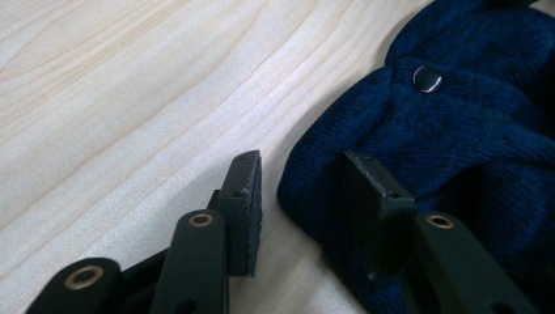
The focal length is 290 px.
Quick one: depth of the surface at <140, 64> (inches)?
Around 4.9 inches
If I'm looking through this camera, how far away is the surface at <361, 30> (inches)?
Around 6.0 inches
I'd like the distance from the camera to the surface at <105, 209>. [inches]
Around 4.0 inches
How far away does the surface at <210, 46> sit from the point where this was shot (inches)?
Around 5.2 inches
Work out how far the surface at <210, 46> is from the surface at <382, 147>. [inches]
Around 3.6 inches
